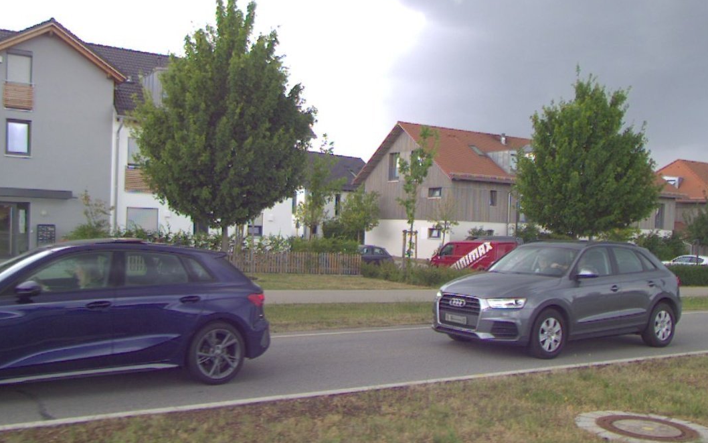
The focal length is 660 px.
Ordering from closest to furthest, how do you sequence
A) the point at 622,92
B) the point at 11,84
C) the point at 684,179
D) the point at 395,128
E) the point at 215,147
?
the point at 215,147, the point at 622,92, the point at 11,84, the point at 395,128, the point at 684,179

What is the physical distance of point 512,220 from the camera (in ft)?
163

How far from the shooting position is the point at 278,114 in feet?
46.1

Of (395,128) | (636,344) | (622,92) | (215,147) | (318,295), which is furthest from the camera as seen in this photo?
(395,128)

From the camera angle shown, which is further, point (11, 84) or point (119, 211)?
point (119, 211)

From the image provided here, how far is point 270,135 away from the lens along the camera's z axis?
1353 centimetres

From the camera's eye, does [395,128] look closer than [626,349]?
No

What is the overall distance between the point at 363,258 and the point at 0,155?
15.6m

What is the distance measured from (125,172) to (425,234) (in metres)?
26.6

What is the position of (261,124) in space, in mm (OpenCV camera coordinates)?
(-1959, -1944, 13777)

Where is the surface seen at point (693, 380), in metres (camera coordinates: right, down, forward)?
(3.57, 1.62, 7.26)

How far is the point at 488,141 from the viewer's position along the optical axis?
178 ft

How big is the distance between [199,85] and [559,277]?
8.15 metres

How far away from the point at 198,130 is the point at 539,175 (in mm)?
11569

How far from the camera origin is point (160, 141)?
14083 mm

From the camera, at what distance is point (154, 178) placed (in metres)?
14.7

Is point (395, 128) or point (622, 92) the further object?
point (395, 128)

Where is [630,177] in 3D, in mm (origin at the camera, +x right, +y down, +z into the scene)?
(8330, -1249, 20766)

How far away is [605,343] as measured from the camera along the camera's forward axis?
33.2 feet

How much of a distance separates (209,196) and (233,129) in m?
2.31

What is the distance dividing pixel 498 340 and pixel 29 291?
22.2 ft

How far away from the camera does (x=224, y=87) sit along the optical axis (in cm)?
1443

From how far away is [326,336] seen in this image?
9.63 meters
